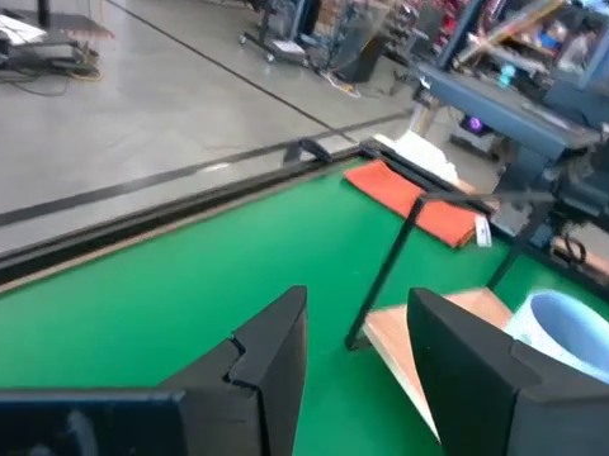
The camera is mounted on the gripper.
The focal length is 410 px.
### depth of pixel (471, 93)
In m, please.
1.070 m or so.

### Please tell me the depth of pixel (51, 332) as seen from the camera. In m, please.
Pixel (51, 332) sits about 0.350 m away.

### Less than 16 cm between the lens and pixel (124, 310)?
nope

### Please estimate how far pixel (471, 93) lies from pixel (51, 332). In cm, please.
roughly 107.0 cm

